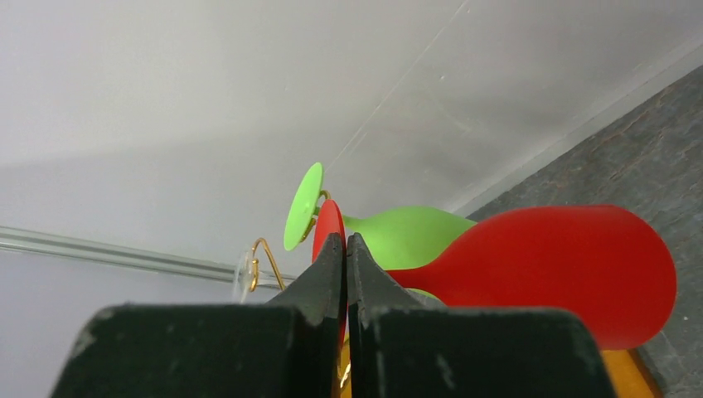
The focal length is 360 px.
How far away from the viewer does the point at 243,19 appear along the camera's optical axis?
1.116ft

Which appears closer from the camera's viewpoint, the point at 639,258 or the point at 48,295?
the point at 639,258

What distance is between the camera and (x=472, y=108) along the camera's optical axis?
0.44 meters

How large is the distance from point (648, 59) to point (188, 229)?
705mm

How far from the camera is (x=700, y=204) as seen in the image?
1.084 feet

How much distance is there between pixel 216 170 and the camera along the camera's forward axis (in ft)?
1.72

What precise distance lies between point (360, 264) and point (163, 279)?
74.6 centimetres

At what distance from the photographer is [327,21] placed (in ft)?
1.13

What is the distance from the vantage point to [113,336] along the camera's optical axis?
3.3cm

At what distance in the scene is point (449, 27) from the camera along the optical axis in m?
0.35

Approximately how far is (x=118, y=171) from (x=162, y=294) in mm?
310

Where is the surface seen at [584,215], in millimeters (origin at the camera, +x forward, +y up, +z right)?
(192, -8, 127)

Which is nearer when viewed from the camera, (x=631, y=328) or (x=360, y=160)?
(x=631, y=328)

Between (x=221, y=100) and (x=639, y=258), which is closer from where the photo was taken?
(x=639, y=258)

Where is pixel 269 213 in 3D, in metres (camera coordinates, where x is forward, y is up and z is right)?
(0.624, -0.023, -0.139)

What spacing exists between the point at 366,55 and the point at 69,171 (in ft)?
1.49

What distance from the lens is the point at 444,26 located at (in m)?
0.35

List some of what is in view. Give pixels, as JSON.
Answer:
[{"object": "red wine glass", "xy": [572, 269]}]
